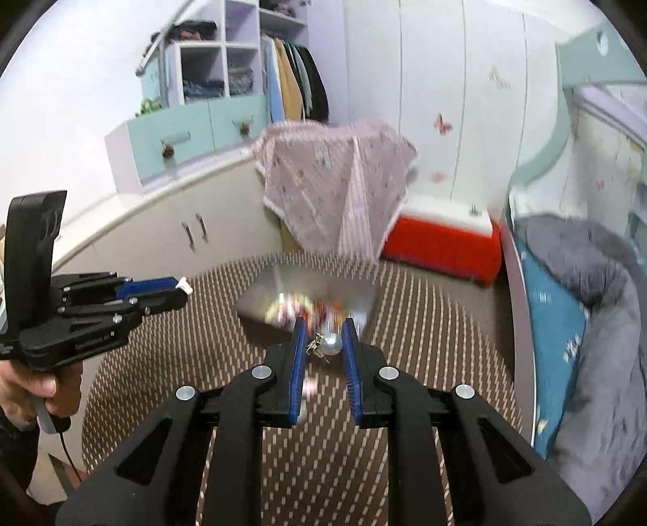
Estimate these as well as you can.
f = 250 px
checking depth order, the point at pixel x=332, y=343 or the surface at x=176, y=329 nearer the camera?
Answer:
the point at pixel x=332, y=343
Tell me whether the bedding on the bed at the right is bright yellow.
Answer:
No, it's grey and blue.
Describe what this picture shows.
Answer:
A black gripper with blue-lined fingers holds a small shiny object over a round patterned surface with a grey box of colourful items, while a hand holds another gripper at the left in a bedroom with a bed and pastel drawers.
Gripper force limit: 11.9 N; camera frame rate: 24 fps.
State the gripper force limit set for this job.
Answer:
The gripper force limit is 11.9 N.
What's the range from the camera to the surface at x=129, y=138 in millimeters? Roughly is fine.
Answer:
approximately 579 millimeters
